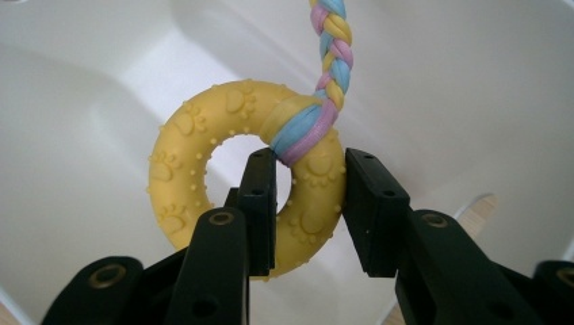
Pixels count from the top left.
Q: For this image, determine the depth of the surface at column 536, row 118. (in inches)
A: 5.1 in
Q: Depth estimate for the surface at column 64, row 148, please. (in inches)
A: 8.7 in
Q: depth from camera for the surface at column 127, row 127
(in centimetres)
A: 23.1 cm
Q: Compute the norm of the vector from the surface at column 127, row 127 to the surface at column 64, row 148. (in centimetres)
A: 4.7 cm
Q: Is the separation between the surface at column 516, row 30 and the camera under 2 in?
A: no
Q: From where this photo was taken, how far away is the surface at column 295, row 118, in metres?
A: 0.094 m
